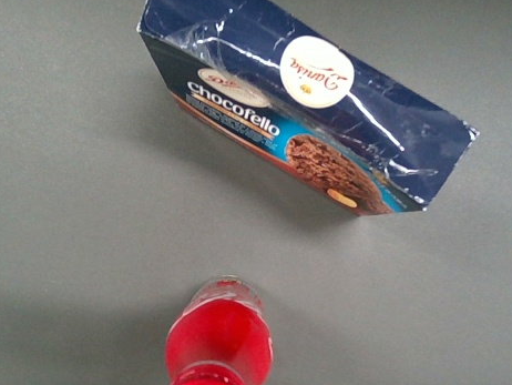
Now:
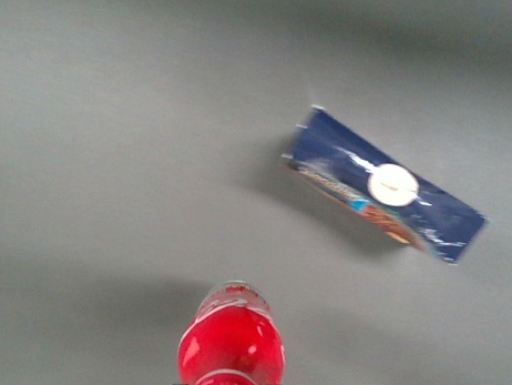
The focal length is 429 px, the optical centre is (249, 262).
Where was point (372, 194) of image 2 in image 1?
[287, 90]
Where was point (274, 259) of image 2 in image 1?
[170, 240]
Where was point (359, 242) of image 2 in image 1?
[291, 213]
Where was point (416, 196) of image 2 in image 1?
[355, 90]
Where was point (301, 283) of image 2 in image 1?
[212, 275]
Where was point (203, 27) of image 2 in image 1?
out of view
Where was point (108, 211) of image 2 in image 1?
out of view
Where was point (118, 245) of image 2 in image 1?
out of view
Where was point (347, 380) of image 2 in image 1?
out of view
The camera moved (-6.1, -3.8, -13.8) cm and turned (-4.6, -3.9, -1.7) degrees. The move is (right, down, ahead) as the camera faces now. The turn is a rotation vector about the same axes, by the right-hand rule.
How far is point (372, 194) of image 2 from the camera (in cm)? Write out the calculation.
In image 1: (287, 90)
Lens distortion: small
Corrected for the turn = (287, 90) rotated by (4.6, 3.9, 1.7) degrees = (324, 49)
Shift in y = 49 - 194 = -145 px
Pixels from centre = 49 - 262 = -213 px
Depth = (focal length · move down - pixels from centre · move ahead) / shift = (429 · (-3.8) - (-213) · (-13.8)) / (-145) = (-1630.2 - 2939.4) / (-145) = -4569.6 / (-145) = 31.5 cm
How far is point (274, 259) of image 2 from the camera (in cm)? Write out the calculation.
In image 1: (170, 240)
Lens distortion: small
Corrected for the turn = (170, 240) rotated by (4.6, 3.9, 1.7) degrees = (201, 204)
Shift in x = 201 - 274 = -73 px
Pixels from centre = 201 - 249 = -48 px
Depth = (focal length · move right - pixels from centre · move ahead) / shift = (429 · (-6.1) - (-48) · (-13.8)) / (-73) = (-2616.9 - 662.4) / (-73) = -3279.3 / (-73) = 44.9 cm
